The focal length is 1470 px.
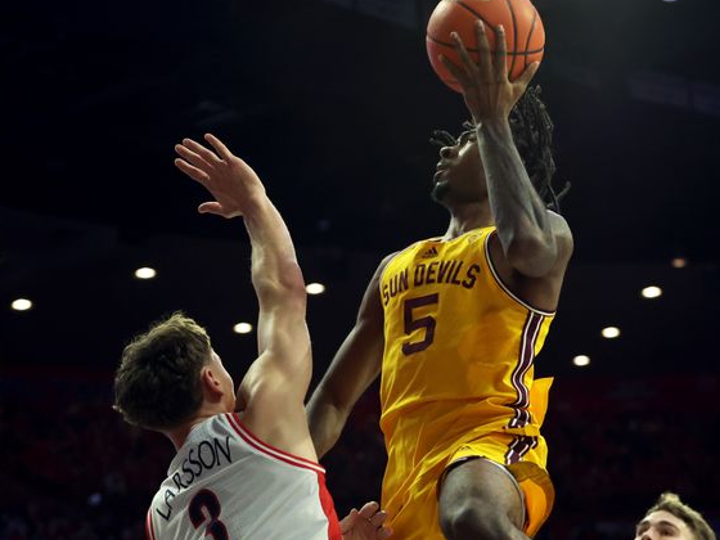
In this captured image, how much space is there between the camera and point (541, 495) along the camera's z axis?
406 cm

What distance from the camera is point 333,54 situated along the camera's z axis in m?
13.2

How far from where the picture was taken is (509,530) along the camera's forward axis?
12.3 feet

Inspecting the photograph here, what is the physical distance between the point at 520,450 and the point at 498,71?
1.06 meters

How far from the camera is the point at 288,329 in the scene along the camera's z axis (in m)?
3.71

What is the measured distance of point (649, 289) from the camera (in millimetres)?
18902

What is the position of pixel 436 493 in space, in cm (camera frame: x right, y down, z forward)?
(21, 61, 403)

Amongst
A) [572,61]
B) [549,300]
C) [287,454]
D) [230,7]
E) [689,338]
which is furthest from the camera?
[689,338]

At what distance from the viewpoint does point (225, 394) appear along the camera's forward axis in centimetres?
368

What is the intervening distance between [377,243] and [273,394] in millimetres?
13926

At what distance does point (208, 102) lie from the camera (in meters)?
14.0

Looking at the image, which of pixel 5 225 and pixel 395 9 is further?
pixel 5 225

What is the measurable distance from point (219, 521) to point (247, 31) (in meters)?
9.43

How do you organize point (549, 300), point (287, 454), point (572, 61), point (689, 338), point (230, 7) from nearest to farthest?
point (287, 454), point (549, 300), point (230, 7), point (572, 61), point (689, 338)

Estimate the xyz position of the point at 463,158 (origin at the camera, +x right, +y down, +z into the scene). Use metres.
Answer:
(0.31, -0.34, 4.46)

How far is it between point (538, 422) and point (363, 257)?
44.2 feet

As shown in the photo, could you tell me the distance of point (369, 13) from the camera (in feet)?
42.4

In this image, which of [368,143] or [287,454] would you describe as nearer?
[287,454]

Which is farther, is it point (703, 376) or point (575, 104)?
point (703, 376)

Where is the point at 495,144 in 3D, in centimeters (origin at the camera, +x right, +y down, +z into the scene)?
(37, -34, 402)

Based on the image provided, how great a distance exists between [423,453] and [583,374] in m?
18.6

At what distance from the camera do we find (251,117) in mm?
14556

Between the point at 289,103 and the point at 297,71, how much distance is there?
76cm
